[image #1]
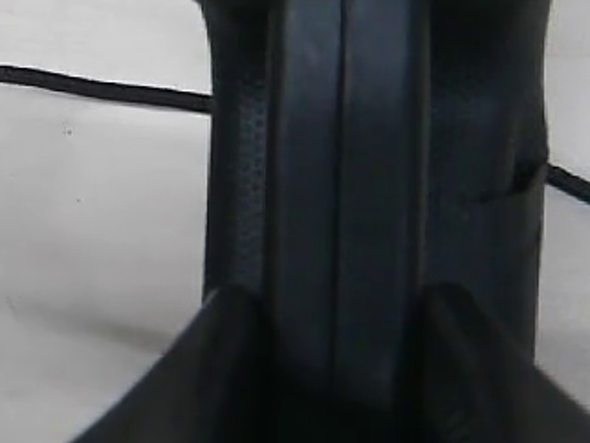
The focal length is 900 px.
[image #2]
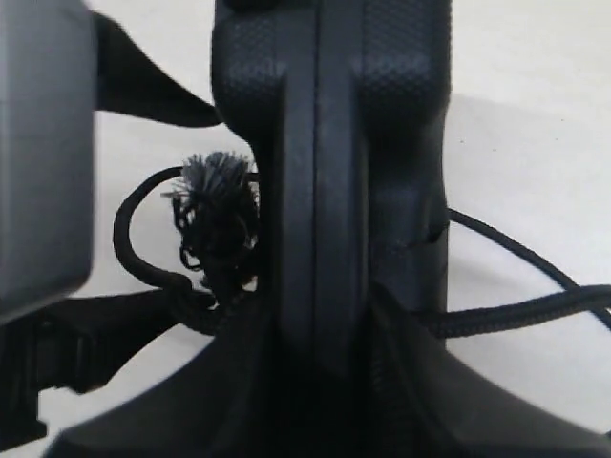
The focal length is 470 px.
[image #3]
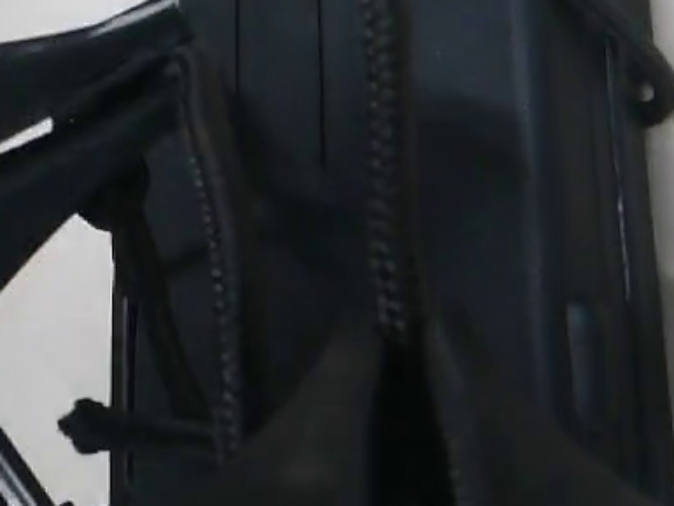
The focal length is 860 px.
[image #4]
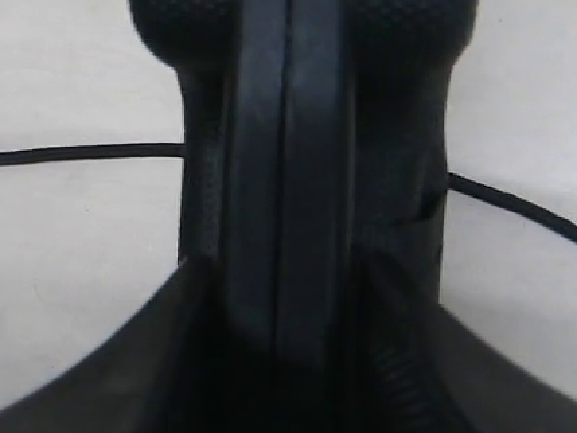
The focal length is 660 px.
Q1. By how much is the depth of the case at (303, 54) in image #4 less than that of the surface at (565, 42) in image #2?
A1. 19.6 centimeters

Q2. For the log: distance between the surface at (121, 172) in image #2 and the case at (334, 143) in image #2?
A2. about 30.3 centimeters

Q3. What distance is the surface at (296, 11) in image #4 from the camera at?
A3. about 10.3 centimeters

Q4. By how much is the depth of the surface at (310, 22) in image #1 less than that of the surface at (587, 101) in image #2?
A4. 17.8 centimeters

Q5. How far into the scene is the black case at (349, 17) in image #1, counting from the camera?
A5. about 11.2 centimeters

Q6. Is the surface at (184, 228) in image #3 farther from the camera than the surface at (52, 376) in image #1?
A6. no

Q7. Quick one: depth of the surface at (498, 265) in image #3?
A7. about 19.7 centimeters

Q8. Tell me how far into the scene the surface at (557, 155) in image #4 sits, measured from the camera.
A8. about 28.8 centimeters

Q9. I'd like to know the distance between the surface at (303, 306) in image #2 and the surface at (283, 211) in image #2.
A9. about 2.1 centimeters

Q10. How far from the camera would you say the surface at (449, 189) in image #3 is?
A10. about 20.5 centimeters

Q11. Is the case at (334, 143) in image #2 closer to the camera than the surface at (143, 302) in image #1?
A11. yes

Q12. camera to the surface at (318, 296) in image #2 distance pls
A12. about 10.0 centimeters

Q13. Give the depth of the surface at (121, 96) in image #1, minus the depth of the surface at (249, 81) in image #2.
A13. 24.2 centimeters

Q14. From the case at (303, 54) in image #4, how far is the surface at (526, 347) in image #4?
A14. about 23.0 centimeters

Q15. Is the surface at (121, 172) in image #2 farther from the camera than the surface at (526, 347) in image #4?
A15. yes

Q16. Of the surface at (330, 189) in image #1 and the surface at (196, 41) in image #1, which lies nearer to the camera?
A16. the surface at (330, 189) in image #1

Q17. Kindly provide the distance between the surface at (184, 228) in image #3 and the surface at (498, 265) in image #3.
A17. about 11.6 centimeters

